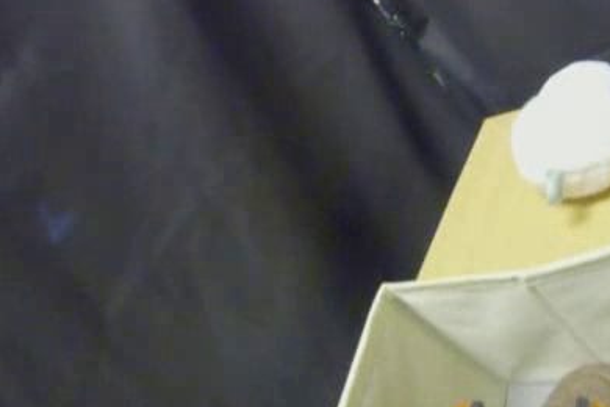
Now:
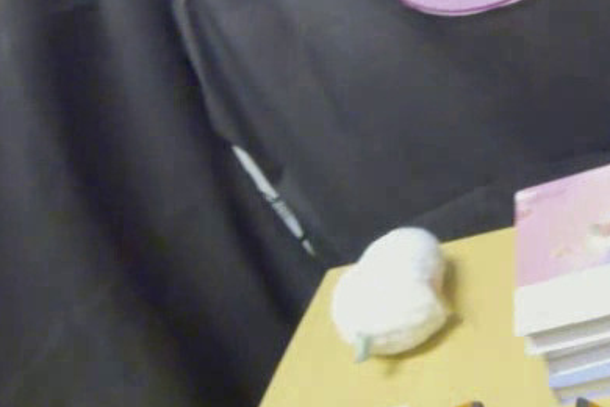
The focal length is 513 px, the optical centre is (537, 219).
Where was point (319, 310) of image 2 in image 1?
[484, 159]
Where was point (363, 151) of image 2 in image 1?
[522, 1]
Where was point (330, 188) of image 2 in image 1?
[483, 36]
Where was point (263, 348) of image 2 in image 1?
[419, 208]
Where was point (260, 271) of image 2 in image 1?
[410, 126]
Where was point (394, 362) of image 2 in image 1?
[583, 207]
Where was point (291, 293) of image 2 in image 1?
[444, 148]
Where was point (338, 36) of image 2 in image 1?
out of view
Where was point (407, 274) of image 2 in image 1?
[604, 102]
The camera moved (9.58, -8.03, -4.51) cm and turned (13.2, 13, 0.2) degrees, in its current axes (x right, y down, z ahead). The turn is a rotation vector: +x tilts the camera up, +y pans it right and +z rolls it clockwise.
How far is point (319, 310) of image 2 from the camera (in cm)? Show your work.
In image 1: (484, 159)
Lens distortion: too large to triangulate
Depth by eye ~ 69.2 cm
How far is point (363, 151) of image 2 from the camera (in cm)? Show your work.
In image 1: (522, 1)
Lens distortion: too large to triangulate
Depth by eye ~ 82.7 cm
